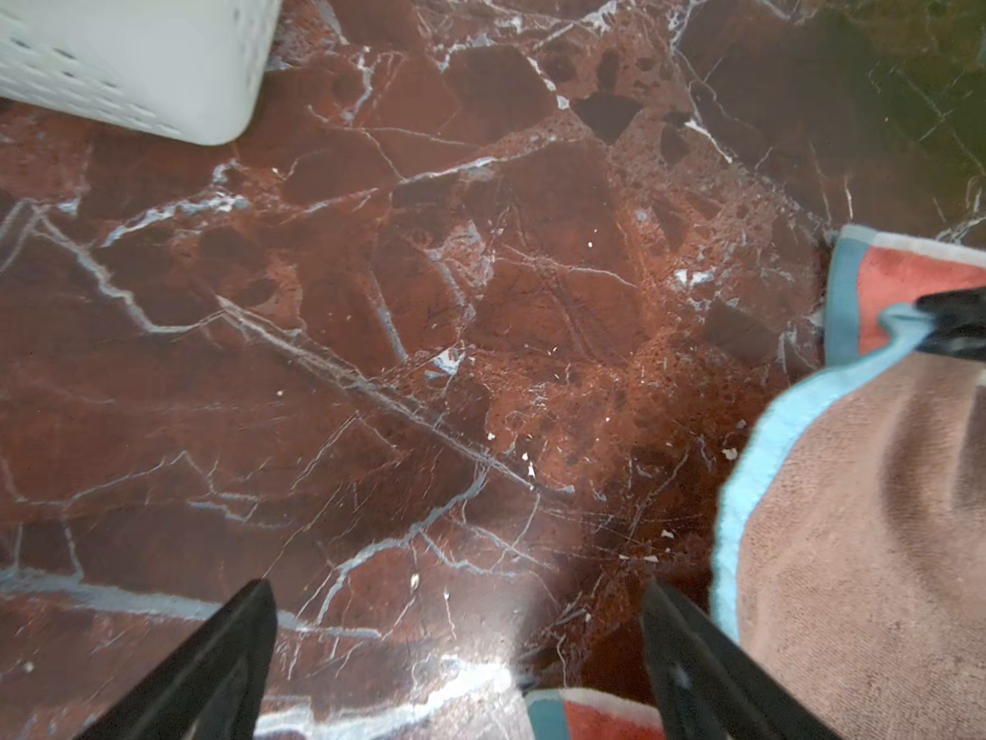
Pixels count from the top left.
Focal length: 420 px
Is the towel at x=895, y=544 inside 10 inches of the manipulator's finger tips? Yes
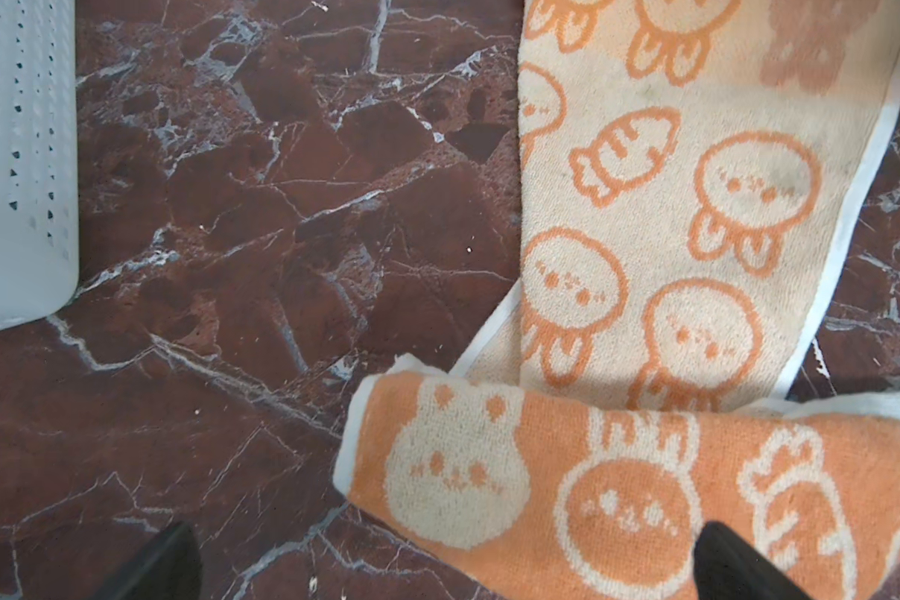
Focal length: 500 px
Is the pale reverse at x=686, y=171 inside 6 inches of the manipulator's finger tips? No
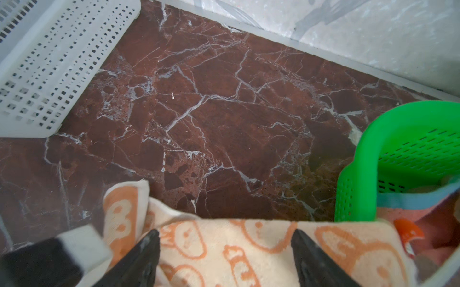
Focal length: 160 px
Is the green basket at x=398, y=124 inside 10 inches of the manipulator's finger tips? Yes
